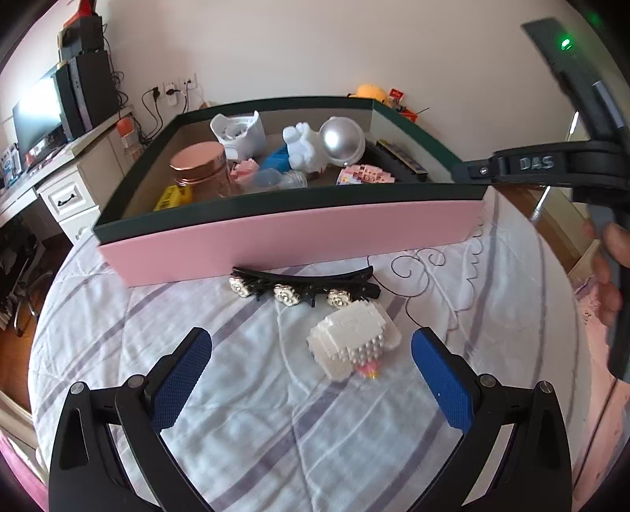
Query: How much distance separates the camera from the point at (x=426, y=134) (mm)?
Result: 203 mm
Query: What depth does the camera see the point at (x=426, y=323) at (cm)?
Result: 13.4 cm
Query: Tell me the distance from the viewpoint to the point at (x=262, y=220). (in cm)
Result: 13.1 cm
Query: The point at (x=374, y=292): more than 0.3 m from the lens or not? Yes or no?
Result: no
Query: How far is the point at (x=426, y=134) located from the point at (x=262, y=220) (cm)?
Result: 19.3 cm
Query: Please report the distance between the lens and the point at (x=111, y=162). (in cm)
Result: 71.4 cm
